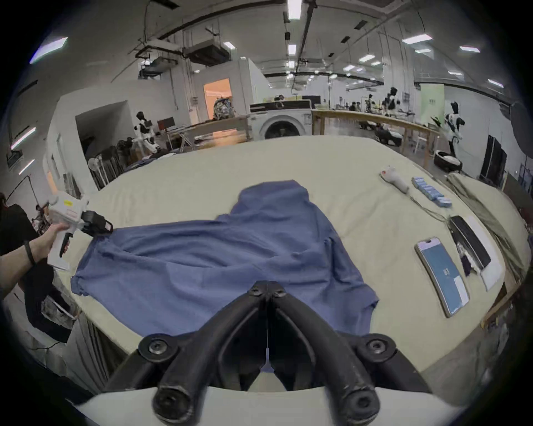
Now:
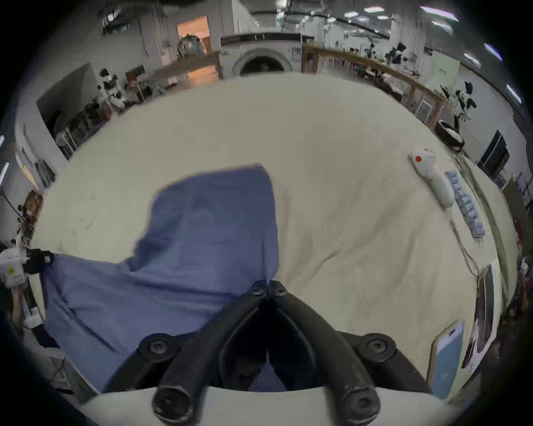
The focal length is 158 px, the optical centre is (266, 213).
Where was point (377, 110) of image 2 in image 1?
[363, 153]
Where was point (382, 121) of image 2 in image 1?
[365, 158]
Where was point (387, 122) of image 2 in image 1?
[369, 158]
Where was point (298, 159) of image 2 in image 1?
[315, 179]
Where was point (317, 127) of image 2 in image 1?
[324, 166]
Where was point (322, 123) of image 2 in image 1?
[327, 164]
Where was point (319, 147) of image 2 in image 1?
[325, 174]
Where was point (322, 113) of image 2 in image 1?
[327, 159]
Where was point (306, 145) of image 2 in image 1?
[318, 173]
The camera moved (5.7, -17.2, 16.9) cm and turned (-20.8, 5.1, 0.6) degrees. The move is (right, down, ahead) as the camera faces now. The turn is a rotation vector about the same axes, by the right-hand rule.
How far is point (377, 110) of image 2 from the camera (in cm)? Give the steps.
Match in image 1: (363, 153)
Lens distortion: too large to triangulate
Estimated depth ~ 32.9 cm
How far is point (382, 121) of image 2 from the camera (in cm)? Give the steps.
Match in image 1: (365, 158)
Lens distortion: too large to triangulate
Estimated depth ~ 29.0 cm
